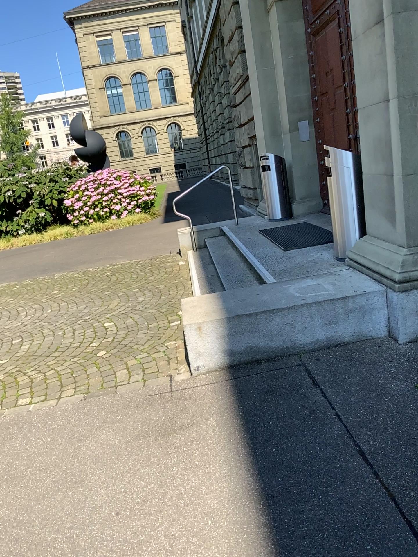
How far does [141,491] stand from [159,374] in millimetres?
1435

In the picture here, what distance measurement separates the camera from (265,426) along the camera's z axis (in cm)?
261

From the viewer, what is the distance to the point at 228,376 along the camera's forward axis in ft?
10.7

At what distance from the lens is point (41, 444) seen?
2812 mm

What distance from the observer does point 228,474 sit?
7.52ft

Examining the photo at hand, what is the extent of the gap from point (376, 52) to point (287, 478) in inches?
112

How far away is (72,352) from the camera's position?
4.18m

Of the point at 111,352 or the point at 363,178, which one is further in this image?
the point at 111,352

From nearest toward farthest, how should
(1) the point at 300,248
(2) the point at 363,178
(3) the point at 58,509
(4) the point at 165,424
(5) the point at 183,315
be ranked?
(3) the point at 58,509 < (4) the point at 165,424 < (5) the point at 183,315 < (2) the point at 363,178 < (1) the point at 300,248

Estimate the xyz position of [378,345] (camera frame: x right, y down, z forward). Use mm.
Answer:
(1211, 522, 3307)

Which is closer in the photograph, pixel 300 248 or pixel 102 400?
pixel 102 400

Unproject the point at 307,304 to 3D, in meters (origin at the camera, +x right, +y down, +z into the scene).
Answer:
(0.71, 0.23, 3.33)

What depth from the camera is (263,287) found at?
3699mm

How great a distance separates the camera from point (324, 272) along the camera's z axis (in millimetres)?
3975

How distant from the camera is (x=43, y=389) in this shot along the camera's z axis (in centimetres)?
361

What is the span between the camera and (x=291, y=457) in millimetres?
2326

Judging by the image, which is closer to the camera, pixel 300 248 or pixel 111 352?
pixel 111 352

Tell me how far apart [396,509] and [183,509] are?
919mm

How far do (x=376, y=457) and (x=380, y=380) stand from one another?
728 millimetres

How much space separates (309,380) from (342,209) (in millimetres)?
1717

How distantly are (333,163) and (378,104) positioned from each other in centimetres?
78

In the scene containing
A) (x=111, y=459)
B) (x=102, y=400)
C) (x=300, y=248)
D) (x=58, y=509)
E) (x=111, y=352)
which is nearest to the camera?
(x=58, y=509)

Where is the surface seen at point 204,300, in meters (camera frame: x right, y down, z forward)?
(-0.03, 0.21, 3.56)
